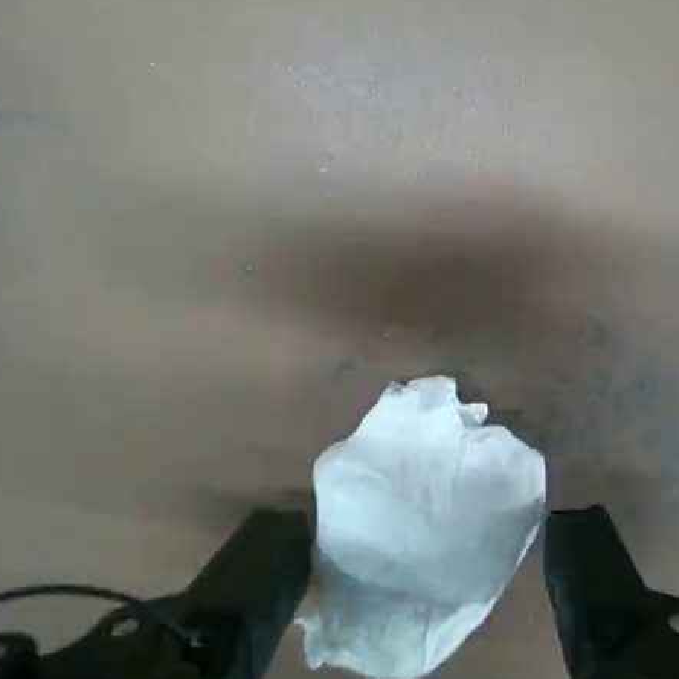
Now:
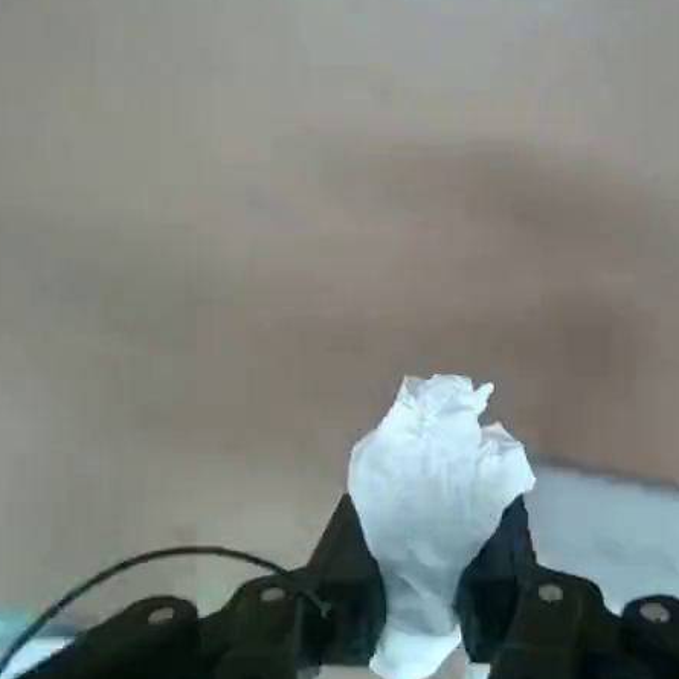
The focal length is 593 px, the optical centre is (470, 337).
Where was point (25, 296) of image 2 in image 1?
out of view
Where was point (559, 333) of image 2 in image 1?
out of view
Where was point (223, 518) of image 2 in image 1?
out of view
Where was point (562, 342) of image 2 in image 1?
out of view
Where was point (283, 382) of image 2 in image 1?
out of view
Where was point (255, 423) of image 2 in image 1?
out of view
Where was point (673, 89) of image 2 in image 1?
out of view
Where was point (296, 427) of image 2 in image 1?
out of view
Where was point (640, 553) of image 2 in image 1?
out of view
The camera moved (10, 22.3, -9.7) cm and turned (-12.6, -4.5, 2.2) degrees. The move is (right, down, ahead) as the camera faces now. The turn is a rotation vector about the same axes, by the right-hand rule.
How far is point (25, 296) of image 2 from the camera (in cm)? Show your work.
In image 1: out of view, so can't triangulate
Depth ≈ 37.0 cm
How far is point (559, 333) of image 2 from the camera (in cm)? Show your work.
In image 1: out of view, so can't triangulate
Depth ≈ 36.5 cm
